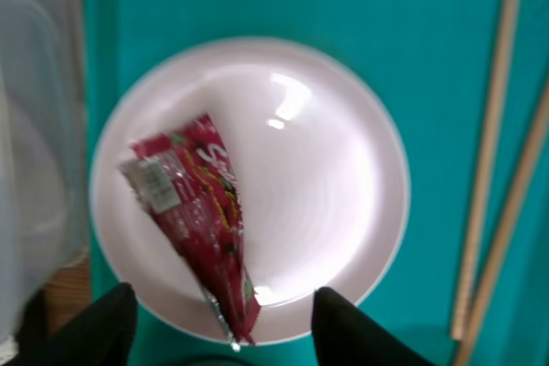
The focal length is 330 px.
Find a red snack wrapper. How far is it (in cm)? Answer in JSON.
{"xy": [180, 177], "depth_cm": 19.3}
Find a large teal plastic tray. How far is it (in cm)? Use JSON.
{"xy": [413, 44], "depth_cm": 18.9}
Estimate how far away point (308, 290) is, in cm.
21.9
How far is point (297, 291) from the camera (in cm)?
22.0
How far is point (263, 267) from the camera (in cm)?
21.9
